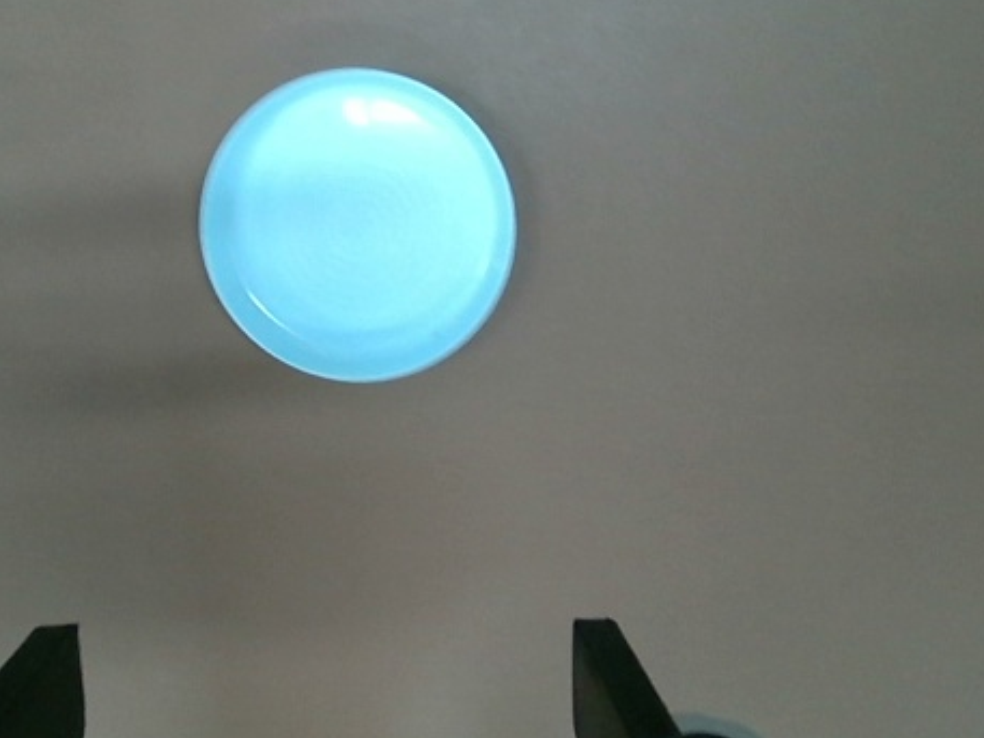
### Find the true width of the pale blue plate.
187 mm.

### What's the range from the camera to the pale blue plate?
504 mm.

